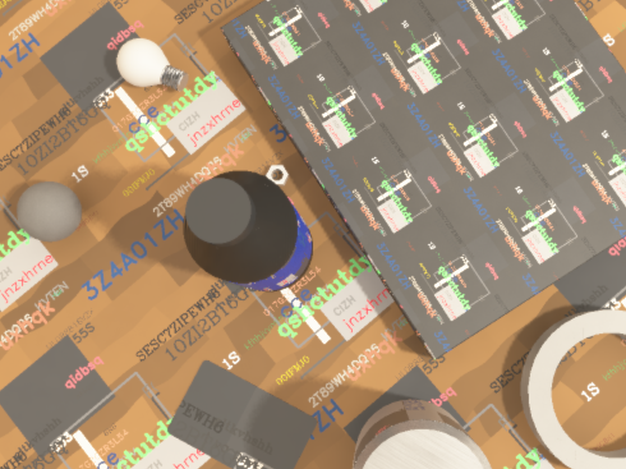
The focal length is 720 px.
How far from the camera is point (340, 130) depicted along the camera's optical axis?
1.506 ft

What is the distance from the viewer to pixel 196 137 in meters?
0.503

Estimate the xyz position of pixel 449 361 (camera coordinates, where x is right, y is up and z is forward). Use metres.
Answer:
(0.089, -0.083, 0.469)

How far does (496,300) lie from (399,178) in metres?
0.097

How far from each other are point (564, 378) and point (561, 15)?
23.3 centimetres

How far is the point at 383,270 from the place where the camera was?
446 mm

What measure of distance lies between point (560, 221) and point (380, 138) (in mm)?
123

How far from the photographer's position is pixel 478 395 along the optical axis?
465 millimetres

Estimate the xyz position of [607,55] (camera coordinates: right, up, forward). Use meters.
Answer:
(0.186, 0.113, 0.450)

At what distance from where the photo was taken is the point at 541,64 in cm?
45.3

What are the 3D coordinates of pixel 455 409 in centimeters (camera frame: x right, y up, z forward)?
(9.3, -11.4, 46.5)

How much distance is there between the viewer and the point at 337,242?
48.6cm

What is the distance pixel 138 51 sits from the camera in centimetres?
48.1

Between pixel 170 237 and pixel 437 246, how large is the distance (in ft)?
0.594

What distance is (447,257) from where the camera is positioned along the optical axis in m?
0.443

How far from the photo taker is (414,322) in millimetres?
440
